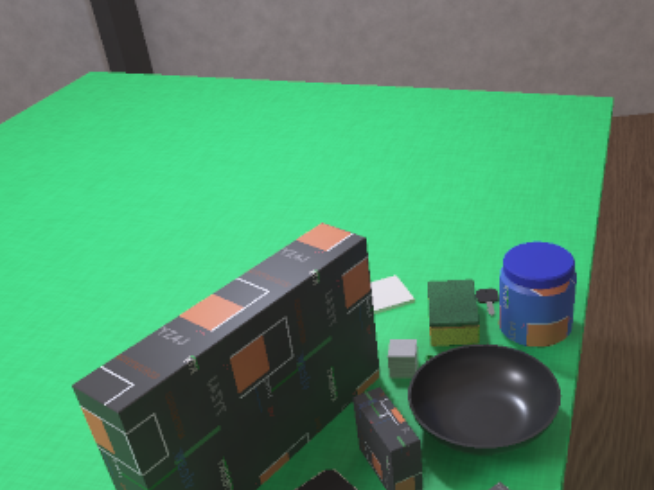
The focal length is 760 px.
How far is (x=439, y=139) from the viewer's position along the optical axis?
4.460 ft

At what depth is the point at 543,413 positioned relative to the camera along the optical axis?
2.394 feet

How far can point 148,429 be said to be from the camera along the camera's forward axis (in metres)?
0.593

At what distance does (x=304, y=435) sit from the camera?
2.468 feet

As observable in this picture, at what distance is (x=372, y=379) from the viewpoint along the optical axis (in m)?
0.822

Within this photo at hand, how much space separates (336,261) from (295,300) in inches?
2.33

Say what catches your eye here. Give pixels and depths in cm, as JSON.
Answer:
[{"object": "tile", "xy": [390, 295], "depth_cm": 95.5}, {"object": "sponge", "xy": [453, 313], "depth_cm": 86.1}, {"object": "bowl", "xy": [484, 399], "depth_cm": 77.5}]

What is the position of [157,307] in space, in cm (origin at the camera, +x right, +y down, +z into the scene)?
(-21.2, 8.1, 100.1)

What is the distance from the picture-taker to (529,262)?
0.820 metres

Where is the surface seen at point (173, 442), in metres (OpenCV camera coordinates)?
(-0.121, 0.158, 0.617)

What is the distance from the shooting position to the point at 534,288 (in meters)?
0.799

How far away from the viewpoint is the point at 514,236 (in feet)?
3.459

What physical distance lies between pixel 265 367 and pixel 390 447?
132mm

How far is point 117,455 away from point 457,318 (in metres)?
0.400
